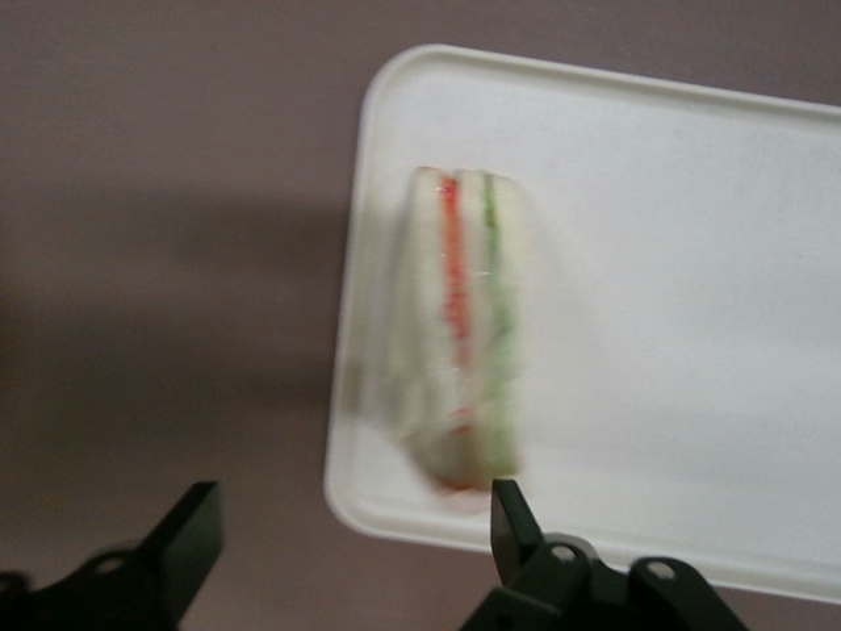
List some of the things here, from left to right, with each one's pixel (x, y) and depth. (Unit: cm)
wrapped sandwich: [452, 360]; 23.6 cm
white plastic tray: [681, 380]; 28.2 cm

